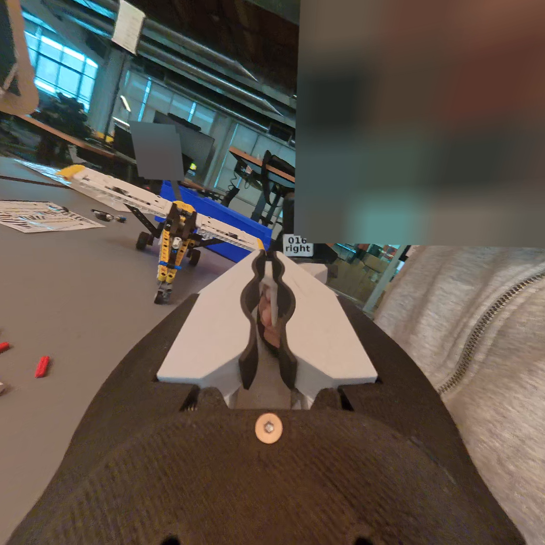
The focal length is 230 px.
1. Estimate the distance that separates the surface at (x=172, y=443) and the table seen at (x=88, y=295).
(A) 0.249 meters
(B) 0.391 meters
A
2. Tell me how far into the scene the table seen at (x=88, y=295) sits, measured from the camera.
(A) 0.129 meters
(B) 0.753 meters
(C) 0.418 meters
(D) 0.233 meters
D
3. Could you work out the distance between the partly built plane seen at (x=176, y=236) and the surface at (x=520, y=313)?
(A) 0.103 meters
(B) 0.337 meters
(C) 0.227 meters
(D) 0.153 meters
B
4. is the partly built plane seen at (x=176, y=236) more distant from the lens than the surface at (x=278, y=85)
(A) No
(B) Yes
A
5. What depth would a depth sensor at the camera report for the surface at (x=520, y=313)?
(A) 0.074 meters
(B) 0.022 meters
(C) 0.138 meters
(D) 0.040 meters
C
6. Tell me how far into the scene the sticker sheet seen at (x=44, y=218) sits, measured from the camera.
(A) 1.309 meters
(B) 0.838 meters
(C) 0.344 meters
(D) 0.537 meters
C
